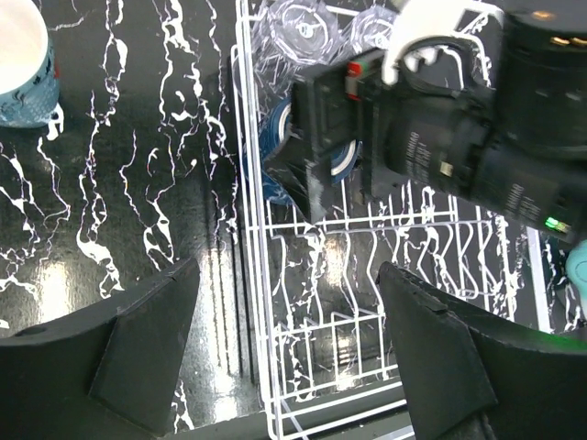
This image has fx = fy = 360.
sideways offset the dish rack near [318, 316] vs gripper
(Unit: inches)
Answer: right: 1.1
What distance is the teal mug near [29, 72] from the robot's fingertips? (Unit: inches) Number only.
Answer: 8.3
fingertips to the dish rack, forward component along the gripper's pointing direction only? (Unit: inches) Number only.
Answer: 3.8
